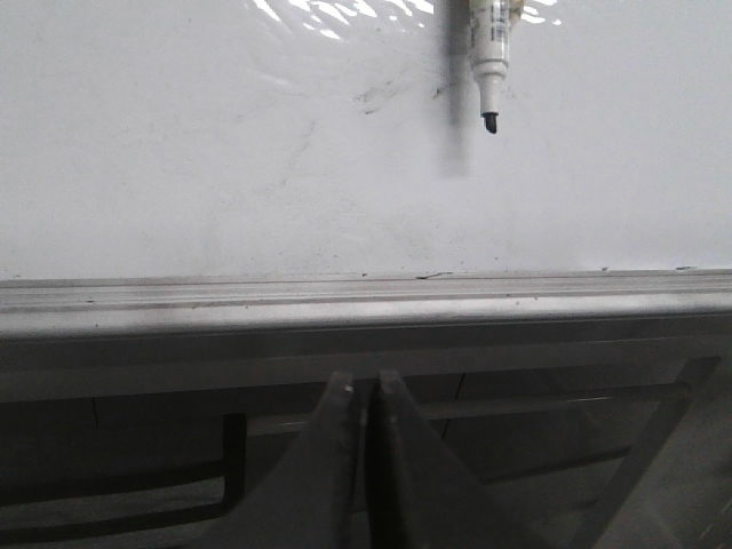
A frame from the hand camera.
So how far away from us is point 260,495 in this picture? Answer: Depth: 7.0 cm.
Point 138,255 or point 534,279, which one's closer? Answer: It's point 138,255.
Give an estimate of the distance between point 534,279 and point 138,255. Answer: My estimate is 15.3 cm.
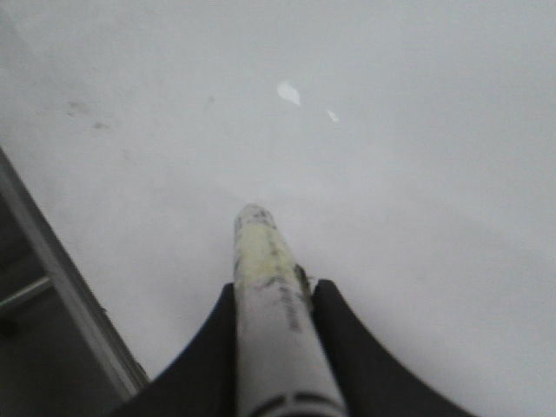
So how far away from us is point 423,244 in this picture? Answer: Depth: 15.0 cm.
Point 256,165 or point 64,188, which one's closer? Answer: It's point 256,165.
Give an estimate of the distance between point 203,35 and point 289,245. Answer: My estimate is 11.6 cm.
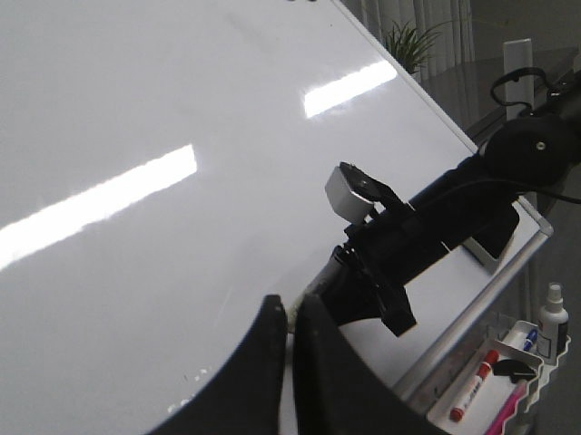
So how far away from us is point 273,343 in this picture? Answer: Depth: 8.7 cm.
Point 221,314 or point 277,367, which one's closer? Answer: It's point 277,367.
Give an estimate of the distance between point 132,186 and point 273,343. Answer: My estimate is 39.3 cm.
